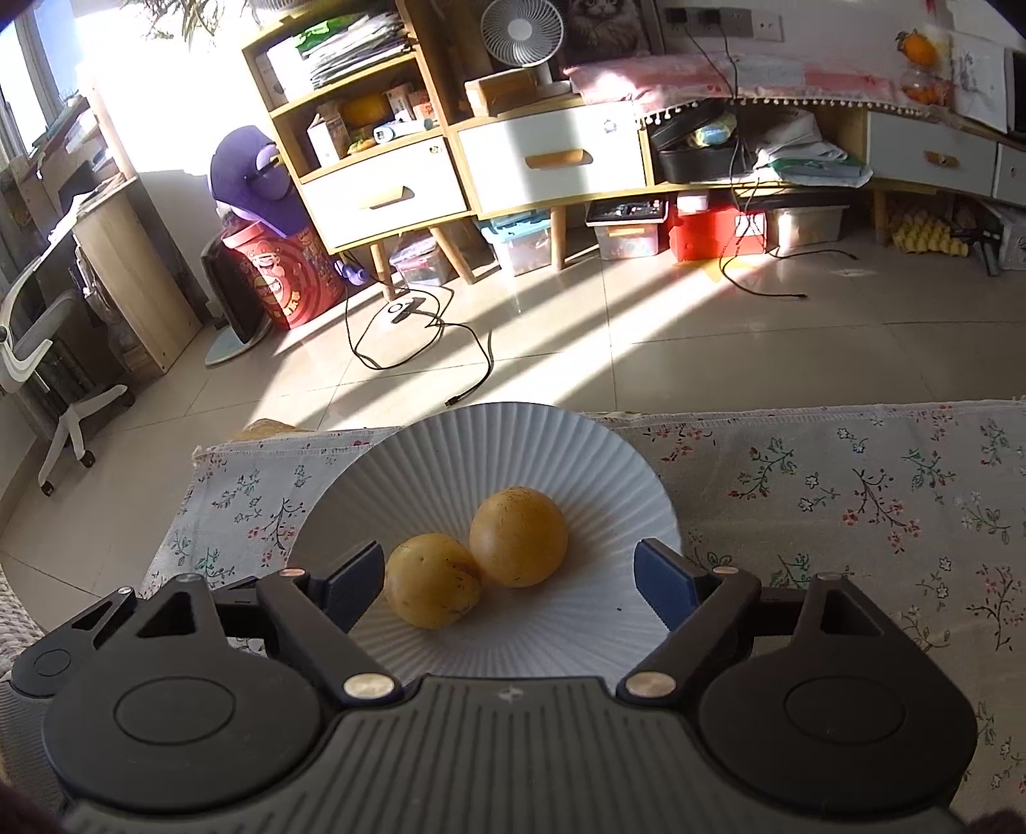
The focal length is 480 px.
[request] Based on the image, is the round golden-orange fruit located at (x=518, y=528) more than 100 mm across?
[reply] no
[request] With respect to the round golden-orange fruit located at (x=518, y=528), what is the relative position of the white ribbed plate located at (x=425, y=479) along the camera's left/right, up/down and forward/back axes?
[reply] left by 55 mm / up by 17 mm / forward by 62 mm
